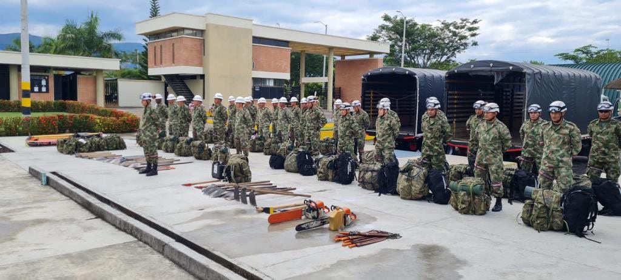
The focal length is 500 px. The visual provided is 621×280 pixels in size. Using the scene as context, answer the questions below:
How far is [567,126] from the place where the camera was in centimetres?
757

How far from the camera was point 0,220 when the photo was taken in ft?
25.9

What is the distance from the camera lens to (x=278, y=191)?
30.7 feet

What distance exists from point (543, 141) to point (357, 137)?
5052 mm

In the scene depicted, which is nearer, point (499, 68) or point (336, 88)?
point (499, 68)

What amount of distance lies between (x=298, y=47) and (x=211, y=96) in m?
12.2

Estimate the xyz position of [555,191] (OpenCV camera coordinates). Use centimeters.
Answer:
(355, 75, 721)

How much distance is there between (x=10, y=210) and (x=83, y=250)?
10.0 ft

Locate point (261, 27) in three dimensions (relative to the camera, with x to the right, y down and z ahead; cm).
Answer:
(-407, -935, 4147)

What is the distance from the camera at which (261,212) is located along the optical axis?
8133mm

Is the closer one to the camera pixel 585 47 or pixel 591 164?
pixel 591 164

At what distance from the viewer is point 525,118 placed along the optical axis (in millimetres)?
13031

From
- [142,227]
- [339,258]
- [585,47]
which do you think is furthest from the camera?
[585,47]

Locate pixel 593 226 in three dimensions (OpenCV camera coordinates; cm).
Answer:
(409, 125, 720)

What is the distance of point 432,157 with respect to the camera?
9.80m

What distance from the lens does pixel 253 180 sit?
11.3 meters

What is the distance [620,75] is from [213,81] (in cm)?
2701

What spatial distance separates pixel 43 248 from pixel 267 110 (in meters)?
11.6

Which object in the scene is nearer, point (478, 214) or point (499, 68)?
point (478, 214)

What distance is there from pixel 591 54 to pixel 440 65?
14.6m

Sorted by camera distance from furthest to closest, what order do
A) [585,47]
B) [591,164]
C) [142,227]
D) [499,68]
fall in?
[585,47] → [499,68] → [591,164] → [142,227]

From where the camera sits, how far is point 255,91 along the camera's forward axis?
1665 inches

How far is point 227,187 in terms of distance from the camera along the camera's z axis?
981cm
